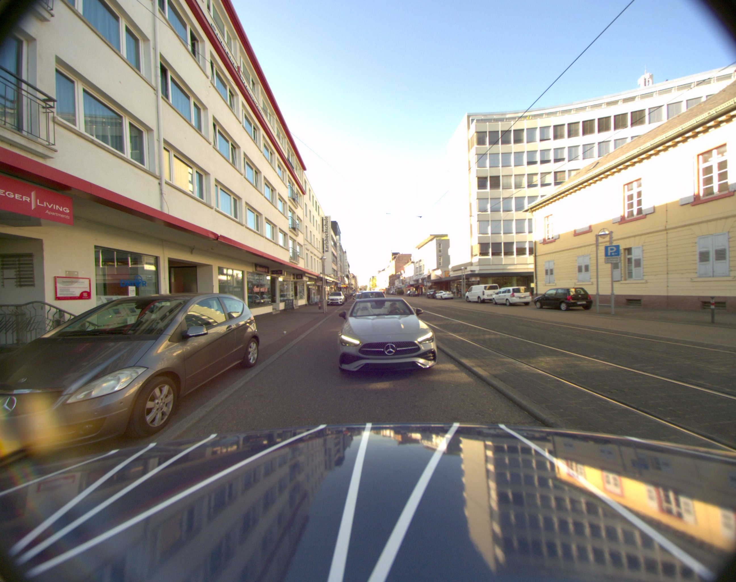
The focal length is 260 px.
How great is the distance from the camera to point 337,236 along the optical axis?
69.0 meters

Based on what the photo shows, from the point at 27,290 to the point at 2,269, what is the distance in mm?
665

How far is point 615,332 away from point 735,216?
909cm

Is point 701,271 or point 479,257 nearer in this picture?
point 701,271

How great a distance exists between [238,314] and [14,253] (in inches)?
178

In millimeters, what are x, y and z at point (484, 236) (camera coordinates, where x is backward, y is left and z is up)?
(-37137, -16512, 8303)

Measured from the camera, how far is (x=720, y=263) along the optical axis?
39.1ft

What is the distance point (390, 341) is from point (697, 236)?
59.6 feet

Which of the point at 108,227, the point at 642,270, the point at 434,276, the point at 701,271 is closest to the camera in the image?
the point at 108,227

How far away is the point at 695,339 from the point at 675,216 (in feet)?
33.6

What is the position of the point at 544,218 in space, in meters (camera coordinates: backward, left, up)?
(-23.31, -15.76, 6.82)

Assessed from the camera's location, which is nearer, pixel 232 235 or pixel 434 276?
pixel 232 235

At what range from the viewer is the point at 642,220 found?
15.2 metres

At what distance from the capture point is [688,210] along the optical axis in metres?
13.1

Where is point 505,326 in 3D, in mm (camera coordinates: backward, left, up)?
(-10480, -5494, -1330)

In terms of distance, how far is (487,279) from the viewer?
44025 mm

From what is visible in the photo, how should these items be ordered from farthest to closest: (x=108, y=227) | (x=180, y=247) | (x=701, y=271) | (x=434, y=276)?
(x=434, y=276) → (x=701, y=271) → (x=180, y=247) → (x=108, y=227)

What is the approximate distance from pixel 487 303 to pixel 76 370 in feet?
96.9

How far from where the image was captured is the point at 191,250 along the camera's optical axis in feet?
32.2

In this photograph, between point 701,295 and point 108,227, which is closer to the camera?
point 108,227

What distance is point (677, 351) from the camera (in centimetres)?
601

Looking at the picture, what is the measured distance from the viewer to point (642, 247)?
15247mm

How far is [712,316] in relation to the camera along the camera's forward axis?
1157cm
